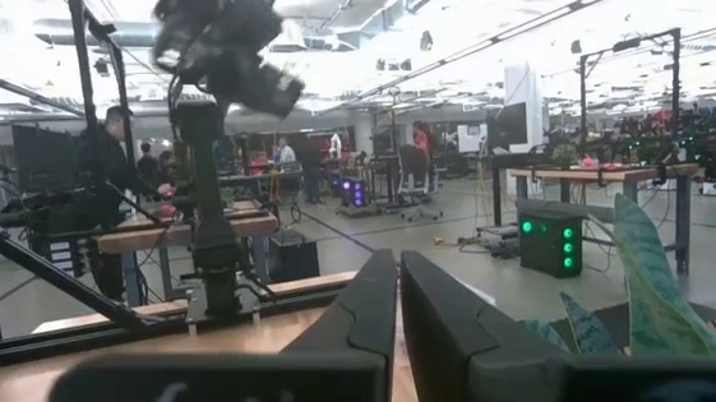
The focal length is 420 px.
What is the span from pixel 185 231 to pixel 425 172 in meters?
3.545

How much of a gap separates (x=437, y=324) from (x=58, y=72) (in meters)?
5.293

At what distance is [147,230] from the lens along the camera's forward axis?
211.9 cm

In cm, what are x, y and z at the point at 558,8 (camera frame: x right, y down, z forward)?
(216.6, -208.3, 444.7)

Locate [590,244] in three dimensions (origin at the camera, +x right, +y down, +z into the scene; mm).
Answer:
(1742, 325, 3083)

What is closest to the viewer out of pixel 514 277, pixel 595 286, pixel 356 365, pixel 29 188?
pixel 356 365

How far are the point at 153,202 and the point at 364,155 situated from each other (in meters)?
3.113

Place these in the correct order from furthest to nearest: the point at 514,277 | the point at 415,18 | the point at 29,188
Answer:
1. the point at 415,18
2. the point at 514,277
3. the point at 29,188

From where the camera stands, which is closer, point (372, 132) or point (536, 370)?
point (536, 370)

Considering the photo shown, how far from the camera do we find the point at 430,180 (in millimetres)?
5145

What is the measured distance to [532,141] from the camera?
11.589ft

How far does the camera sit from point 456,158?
508.2 cm

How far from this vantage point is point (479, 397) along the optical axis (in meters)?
0.054

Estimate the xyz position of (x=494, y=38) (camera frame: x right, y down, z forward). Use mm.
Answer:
(1551, -1841, 4692)

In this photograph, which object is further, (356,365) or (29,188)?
(29,188)

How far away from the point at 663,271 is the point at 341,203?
5068mm

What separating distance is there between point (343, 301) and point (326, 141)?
204.43 inches

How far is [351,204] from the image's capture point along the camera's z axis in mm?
5243

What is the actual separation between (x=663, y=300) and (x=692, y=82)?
206.56 inches

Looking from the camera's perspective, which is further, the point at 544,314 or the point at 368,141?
the point at 368,141

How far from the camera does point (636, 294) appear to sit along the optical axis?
0.212 metres

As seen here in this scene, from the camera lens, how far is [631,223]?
9.35 inches

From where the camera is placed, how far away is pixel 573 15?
435.6 cm
